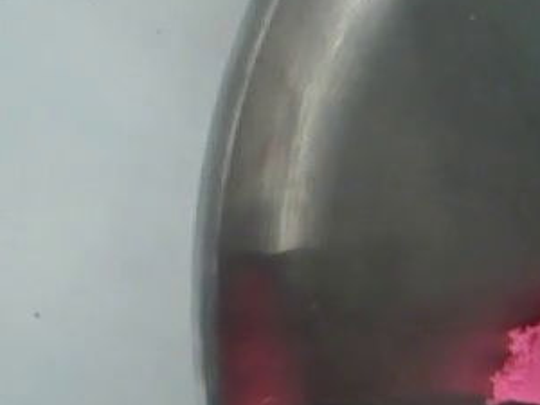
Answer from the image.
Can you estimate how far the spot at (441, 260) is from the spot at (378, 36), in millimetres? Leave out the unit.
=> 42
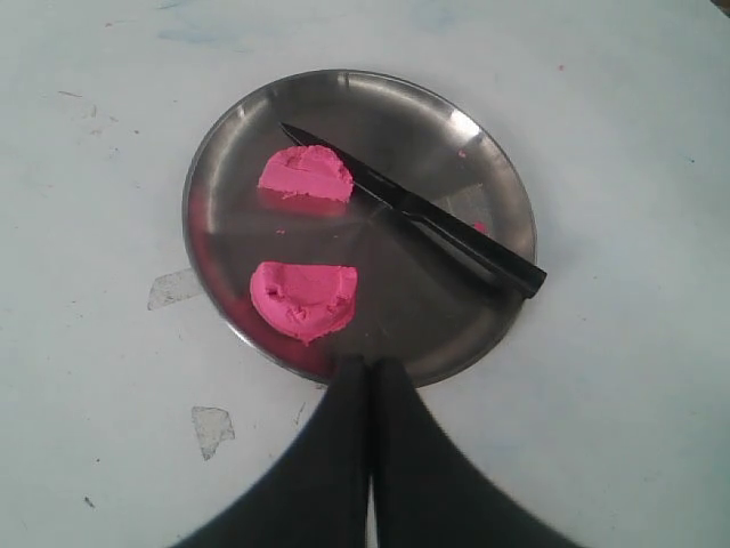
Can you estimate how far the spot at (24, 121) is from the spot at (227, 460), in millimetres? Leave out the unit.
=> 278
